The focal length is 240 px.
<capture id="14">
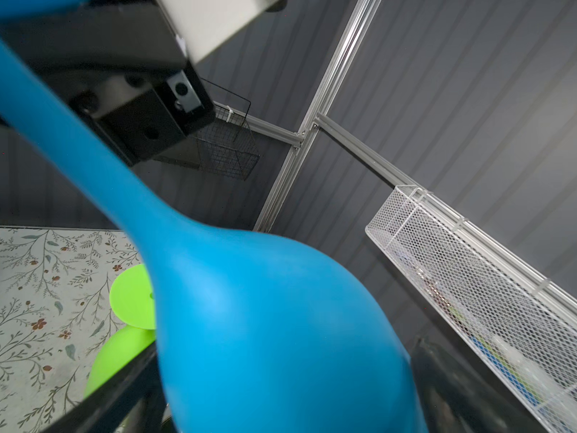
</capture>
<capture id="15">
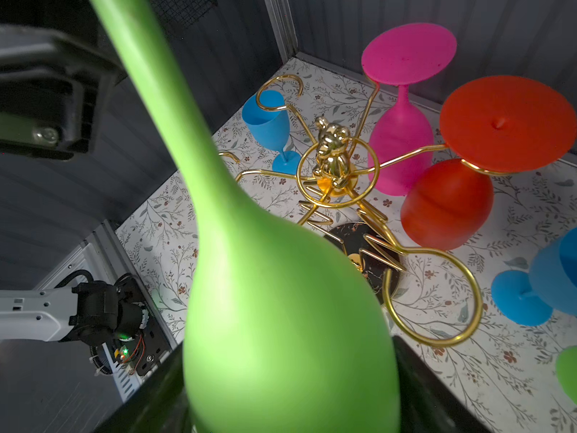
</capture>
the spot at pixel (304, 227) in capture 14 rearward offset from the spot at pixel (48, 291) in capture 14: 35.2 centimetres
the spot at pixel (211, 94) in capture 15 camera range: 70.3 centimetres
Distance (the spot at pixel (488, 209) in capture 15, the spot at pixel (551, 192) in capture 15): 31.1 centimetres
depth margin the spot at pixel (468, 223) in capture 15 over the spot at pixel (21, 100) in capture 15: 13.7 centimetres
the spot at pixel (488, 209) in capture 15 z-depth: 23.2 centimetres
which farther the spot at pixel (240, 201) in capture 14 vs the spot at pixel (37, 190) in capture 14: the spot at pixel (240, 201) in capture 14
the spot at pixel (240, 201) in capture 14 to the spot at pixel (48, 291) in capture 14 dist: 53.1 centimetres
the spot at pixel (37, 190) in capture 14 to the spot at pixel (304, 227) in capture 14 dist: 70.2 centimetres
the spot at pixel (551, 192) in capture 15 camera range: 40.4 centimetres
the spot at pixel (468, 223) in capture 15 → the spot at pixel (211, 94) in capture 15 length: 70.4 centimetres
